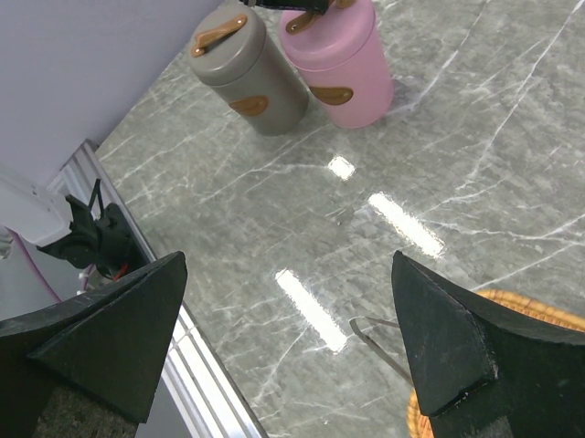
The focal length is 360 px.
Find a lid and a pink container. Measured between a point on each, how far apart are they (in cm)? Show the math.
Lid: pixel (232, 32), depth ≈ 43.1 cm
Pink container: pixel (334, 49), depth ≈ 37.0 cm
Gap in the image plane ≈ 12.7 cm
Depth gap = 43.1 − 37.0 = 6.1 cm
Straight-line distance = √(gap in the image plane² + depth gap²) = √(12.7² + 6.1²) = 14.1 cm
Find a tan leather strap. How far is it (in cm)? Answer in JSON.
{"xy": [206, 38], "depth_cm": 43.2}
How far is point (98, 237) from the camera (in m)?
0.545
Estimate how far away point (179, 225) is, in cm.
60.2
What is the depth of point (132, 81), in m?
0.744
